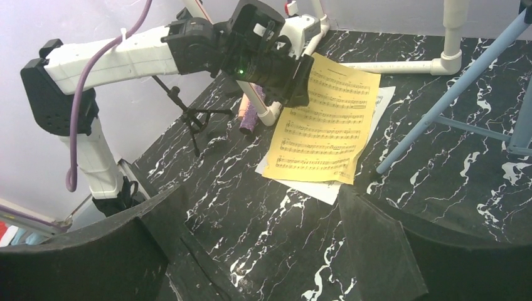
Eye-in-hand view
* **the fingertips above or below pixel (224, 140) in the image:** below
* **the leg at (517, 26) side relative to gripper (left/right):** right
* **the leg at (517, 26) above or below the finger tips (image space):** above
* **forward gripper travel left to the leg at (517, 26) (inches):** 6.6
